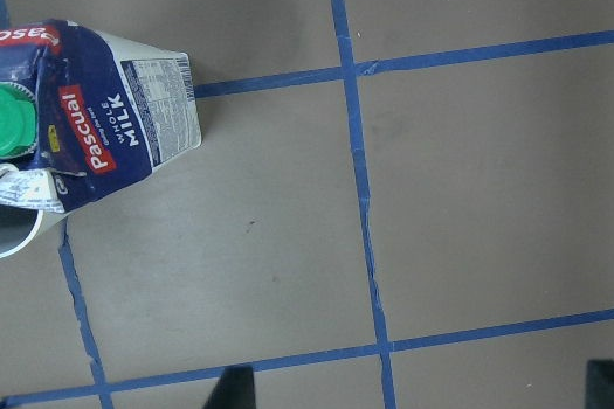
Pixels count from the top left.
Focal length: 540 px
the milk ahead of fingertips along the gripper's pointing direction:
130 millimetres.
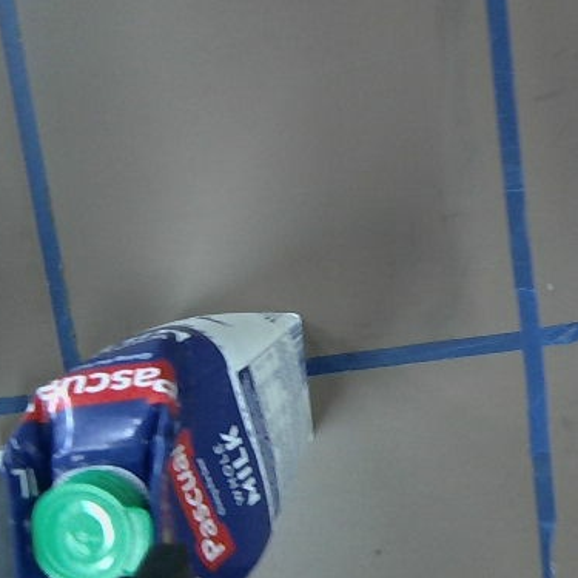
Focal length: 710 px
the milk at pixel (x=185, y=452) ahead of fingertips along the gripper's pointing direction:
68 millimetres.
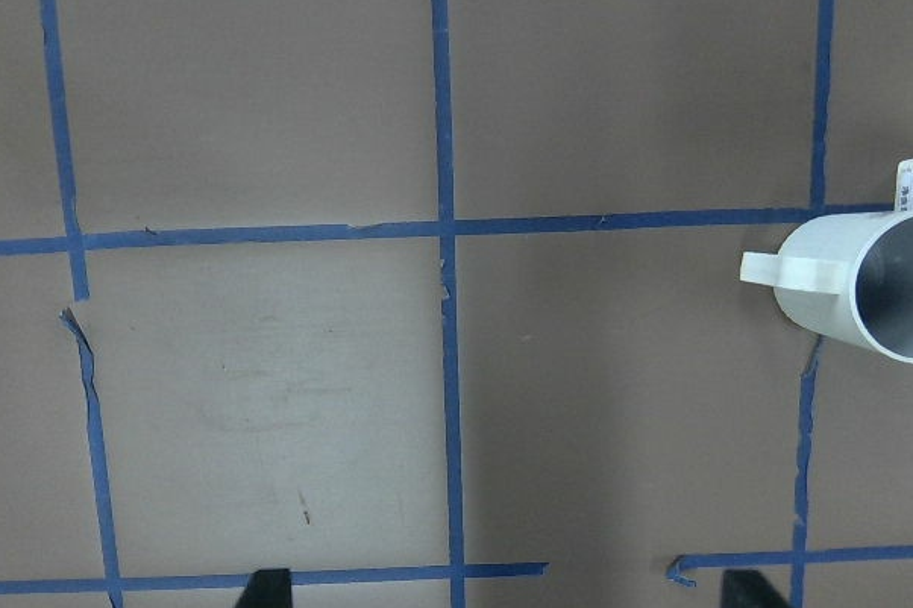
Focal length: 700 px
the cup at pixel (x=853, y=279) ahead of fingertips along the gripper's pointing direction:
211 millimetres.
